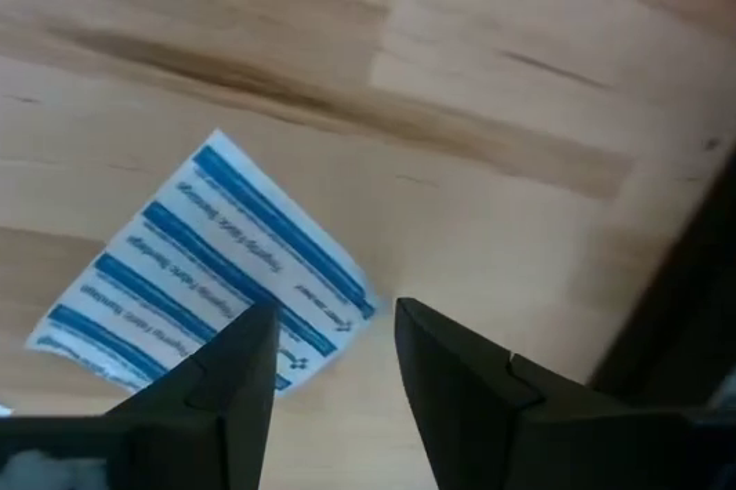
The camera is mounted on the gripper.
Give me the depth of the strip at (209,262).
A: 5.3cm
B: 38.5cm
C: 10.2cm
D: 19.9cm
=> C
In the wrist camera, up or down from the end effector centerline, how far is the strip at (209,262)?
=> Up: 1.7cm.
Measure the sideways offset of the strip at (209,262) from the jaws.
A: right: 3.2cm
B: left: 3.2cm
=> B
